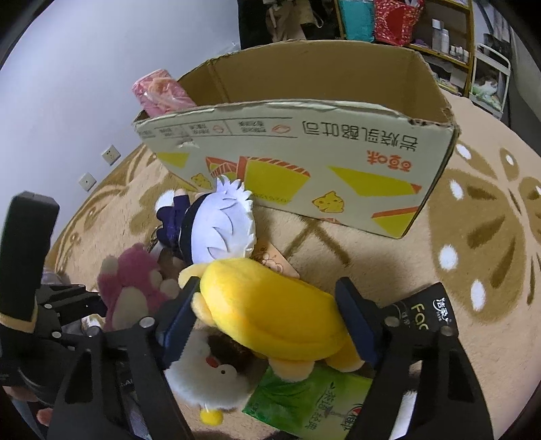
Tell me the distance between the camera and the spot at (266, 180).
About 0.154 m.
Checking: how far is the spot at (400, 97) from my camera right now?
About 0.155 m.
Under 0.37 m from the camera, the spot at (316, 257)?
Yes.
